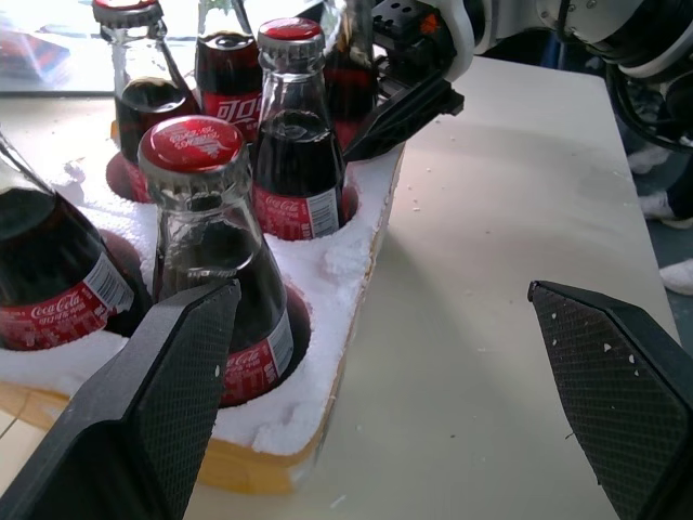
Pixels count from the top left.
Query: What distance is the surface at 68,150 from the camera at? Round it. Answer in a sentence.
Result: The picture puts the surface at 68,150 at a depth of 36cm.
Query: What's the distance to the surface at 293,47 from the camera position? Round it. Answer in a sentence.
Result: The camera is separated from the surface at 293,47 by 16cm.
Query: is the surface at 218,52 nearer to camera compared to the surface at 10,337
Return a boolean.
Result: false
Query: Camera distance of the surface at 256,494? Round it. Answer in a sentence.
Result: Looking through the camera, the surface at 256,494 is about 20cm away.
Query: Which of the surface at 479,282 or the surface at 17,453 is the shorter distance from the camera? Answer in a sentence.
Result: From the camera's viewpoint, the closer of the surface at 479,282 and the surface at 17,453 is the surface at 17,453.
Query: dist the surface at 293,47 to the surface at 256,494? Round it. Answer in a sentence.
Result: The estimated distance from the surface at 256,494 to the surface at 293,47 is 20cm.
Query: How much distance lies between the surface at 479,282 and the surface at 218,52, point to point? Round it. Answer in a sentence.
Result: distance from the surface at 479,282 to the surface at 218,52 is roughly 23cm
